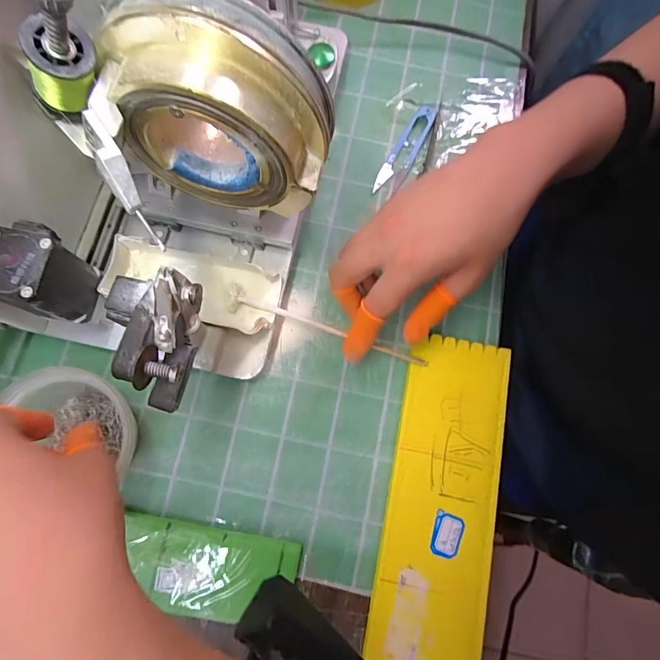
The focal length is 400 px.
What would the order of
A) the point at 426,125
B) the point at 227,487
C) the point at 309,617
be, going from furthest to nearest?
the point at 426,125, the point at 227,487, the point at 309,617

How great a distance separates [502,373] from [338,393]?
137 millimetres

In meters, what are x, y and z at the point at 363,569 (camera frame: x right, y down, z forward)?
(0.025, 0.180, 0.302)

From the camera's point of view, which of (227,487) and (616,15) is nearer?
(227,487)

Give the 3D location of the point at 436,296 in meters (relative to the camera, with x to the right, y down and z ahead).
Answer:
(0.076, -0.024, 0.287)

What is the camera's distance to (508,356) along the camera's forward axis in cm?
33.4

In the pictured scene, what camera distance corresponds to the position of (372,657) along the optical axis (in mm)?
275

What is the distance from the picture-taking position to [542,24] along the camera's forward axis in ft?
2.007

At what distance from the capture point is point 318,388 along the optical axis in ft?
1.094

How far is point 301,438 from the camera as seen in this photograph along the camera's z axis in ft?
1.061

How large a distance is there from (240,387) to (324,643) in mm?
182

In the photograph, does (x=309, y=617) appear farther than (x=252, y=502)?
No

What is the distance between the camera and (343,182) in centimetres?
37.9

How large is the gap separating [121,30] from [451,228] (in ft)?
0.640

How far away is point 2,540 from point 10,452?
0.039m

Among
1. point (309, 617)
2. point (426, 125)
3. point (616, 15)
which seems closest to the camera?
point (309, 617)

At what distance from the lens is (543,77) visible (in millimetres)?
662

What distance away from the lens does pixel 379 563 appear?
29.5cm

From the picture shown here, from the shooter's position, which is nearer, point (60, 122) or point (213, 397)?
point (60, 122)

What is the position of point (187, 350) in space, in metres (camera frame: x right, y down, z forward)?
(-0.082, 0.012, 0.232)

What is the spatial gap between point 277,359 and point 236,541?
0.140 meters

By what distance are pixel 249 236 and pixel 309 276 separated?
63mm

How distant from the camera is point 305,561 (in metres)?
0.300
